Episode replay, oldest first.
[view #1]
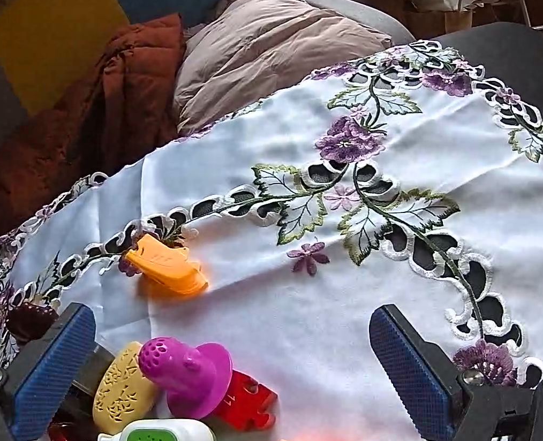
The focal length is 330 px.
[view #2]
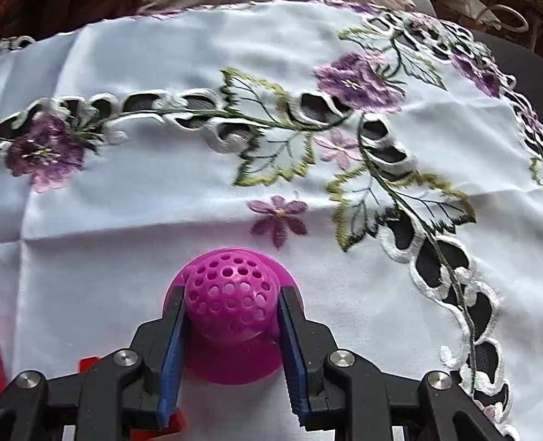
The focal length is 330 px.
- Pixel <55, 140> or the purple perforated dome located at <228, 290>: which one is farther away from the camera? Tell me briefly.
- That would be pixel <55, 140>.
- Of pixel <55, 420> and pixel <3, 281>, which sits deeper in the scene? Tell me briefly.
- The more distant is pixel <3, 281>.
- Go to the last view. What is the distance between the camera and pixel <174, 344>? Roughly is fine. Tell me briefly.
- Pixel <174, 344> sits about 9 cm away.
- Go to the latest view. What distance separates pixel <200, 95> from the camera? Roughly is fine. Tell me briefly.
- Roughly 19 cm from the viewpoint.
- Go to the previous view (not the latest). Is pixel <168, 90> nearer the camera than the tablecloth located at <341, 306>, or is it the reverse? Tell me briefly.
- Looks like the tablecloth located at <341, 306>.
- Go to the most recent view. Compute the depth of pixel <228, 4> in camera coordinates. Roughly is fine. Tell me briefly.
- I'd estimate 31 cm.
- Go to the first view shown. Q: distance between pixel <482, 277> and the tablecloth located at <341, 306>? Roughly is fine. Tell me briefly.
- Just about 10 cm.
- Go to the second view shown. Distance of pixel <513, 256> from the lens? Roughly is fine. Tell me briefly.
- Estimated at 16 cm.
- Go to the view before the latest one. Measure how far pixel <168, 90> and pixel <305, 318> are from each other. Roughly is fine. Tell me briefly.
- About 47 cm apart.
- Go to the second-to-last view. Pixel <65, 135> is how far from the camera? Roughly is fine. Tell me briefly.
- Around 55 cm.
